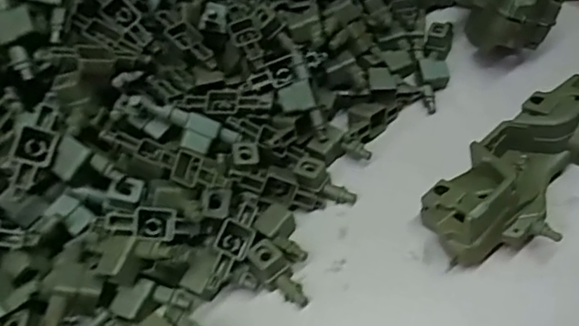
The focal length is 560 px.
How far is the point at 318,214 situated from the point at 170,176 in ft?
0.331

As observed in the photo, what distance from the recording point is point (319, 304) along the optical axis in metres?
0.345

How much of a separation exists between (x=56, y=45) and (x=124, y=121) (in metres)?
0.065

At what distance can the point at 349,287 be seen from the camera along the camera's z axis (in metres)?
0.351

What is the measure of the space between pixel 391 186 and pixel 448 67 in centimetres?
12.4

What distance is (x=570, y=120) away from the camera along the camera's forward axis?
0.356 metres

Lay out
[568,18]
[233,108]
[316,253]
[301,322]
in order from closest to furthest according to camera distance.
1. [301,322]
2. [316,253]
3. [233,108]
4. [568,18]

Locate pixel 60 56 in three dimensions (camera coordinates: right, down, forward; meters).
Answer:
(-0.145, -0.069, 0.397)

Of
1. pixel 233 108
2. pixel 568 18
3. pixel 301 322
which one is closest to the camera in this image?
pixel 301 322

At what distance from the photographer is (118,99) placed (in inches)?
16.31

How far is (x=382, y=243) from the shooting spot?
1.220ft

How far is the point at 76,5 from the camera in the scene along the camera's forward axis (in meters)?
0.425

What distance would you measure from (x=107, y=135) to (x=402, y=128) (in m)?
0.211

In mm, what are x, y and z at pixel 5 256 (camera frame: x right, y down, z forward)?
(-168, 57, 373)

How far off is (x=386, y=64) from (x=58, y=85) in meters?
0.235

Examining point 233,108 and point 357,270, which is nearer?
point 357,270

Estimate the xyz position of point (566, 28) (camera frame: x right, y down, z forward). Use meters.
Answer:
(0.251, -0.123, 0.476)

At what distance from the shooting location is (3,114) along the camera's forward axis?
0.391 metres

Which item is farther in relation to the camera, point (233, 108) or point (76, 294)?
point (233, 108)

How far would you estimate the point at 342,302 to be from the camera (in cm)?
34.4

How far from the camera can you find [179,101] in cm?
42.2

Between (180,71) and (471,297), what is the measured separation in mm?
262

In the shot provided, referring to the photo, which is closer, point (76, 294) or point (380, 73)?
point (76, 294)
